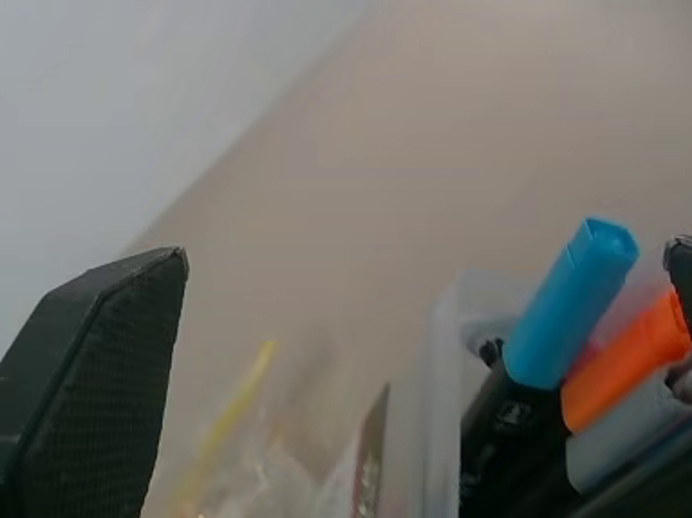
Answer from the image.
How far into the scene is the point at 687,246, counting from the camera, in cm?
9.7
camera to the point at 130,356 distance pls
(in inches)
3.2
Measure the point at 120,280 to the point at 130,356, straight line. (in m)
0.009
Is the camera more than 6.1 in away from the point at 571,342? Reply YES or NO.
NO
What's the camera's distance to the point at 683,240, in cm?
9.8
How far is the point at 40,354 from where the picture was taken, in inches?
2.7
